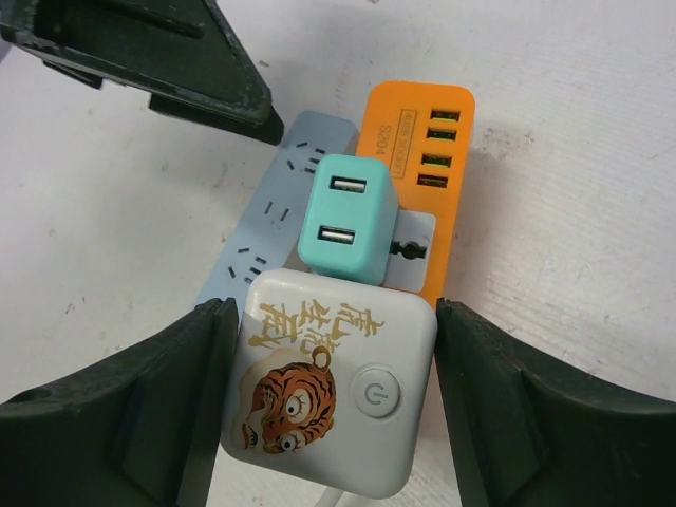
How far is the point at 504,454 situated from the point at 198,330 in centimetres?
7.4

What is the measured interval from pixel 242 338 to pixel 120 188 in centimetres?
29.2

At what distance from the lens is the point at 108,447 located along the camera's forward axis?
6.8 cm

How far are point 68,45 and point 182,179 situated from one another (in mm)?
187

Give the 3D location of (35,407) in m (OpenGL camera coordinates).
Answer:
(-0.042, -0.021, -0.063)

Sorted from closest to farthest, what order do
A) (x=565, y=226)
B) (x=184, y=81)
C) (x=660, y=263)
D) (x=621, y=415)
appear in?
(x=621, y=415) < (x=184, y=81) < (x=660, y=263) < (x=565, y=226)

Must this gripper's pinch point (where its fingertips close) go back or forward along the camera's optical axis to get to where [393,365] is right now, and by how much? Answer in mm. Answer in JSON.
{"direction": "back", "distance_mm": 25}

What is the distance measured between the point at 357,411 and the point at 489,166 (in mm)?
168

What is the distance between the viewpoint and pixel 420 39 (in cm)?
29.0

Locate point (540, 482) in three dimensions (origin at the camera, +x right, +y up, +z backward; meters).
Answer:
(0.031, -0.036, -0.070)

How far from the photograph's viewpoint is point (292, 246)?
24.7 cm

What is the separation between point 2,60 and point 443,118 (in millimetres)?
597

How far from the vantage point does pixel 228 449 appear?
12.5cm

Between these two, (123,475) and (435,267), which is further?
(435,267)

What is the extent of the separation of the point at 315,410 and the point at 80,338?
0.924 ft

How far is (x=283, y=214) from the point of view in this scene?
0.26 metres

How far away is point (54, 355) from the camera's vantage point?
34.4 cm

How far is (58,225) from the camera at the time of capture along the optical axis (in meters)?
0.39

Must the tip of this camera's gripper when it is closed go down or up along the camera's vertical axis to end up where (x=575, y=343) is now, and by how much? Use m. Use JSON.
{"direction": "down", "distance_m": 0.022}

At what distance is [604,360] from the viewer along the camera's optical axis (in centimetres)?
19.4

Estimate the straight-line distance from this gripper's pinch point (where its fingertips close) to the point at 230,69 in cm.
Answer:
9.7

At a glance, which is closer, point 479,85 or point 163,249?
point 479,85

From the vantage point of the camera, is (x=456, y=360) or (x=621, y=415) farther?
(x=456, y=360)

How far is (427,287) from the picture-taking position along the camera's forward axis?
18.3cm

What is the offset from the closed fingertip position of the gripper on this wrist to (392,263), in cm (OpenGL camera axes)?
(2.3, 1.4, -3.3)

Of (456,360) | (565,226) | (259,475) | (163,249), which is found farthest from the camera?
(163,249)

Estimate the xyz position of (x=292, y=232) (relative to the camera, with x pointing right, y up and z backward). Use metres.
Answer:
(-0.025, 0.011, -0.250)
